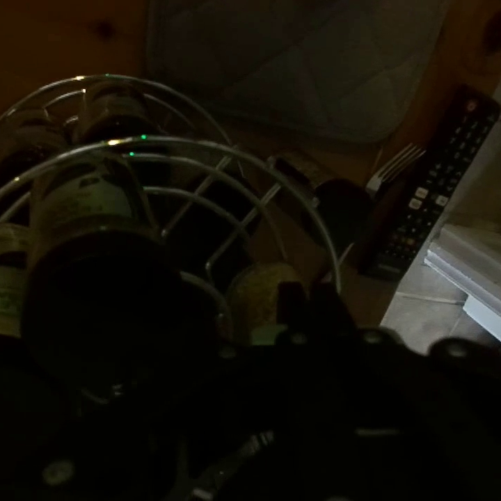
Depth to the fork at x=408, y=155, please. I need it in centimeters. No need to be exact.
41 centimeters
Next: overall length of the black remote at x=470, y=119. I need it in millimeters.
167 millimeters
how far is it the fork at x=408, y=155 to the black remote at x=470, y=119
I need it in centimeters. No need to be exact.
5 centimeters
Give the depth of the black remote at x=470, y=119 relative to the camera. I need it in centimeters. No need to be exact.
39 centimeters
